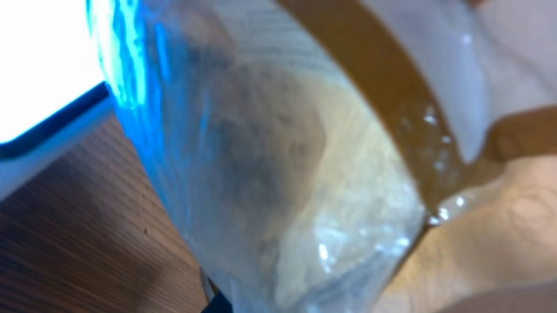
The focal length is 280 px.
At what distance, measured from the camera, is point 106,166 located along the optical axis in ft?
0.619

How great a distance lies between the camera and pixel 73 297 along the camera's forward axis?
15.8 cm

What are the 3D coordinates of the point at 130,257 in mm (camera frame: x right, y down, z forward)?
(-100, 70, 192)

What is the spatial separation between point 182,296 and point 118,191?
9.9cm

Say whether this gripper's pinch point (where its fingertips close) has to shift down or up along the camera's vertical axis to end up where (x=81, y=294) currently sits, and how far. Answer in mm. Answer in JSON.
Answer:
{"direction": "down", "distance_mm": 46}

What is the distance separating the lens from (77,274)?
0.161 m

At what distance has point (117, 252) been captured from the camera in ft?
0.608

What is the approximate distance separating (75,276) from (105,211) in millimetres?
40

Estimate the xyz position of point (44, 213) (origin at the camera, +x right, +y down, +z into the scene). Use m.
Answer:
(-0.126, 0.032, 0.153)

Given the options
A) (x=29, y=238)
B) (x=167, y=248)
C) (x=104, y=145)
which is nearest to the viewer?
(x=29, y=238)

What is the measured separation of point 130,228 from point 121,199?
0.069 ft

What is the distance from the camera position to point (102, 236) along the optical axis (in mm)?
178

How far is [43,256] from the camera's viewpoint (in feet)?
0.490

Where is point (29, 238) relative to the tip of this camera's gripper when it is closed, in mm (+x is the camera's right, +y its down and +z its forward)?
(-128, 8, 50)

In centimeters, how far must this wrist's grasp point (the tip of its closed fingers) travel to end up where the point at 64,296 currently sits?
13.8

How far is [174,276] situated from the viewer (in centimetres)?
22.1

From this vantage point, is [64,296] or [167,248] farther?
[167,248]

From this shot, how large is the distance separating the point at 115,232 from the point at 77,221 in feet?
0.083

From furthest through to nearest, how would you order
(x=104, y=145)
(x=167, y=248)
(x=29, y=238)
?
(x=167, y=248) > (x=104, y=145) > (x=29, y=238)

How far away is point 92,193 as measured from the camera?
17.7 cm

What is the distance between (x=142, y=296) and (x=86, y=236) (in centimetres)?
5.9

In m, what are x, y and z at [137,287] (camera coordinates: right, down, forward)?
(-0.095, 0.091, 0.193)

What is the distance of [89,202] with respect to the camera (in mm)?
175

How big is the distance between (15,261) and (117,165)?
75 mm
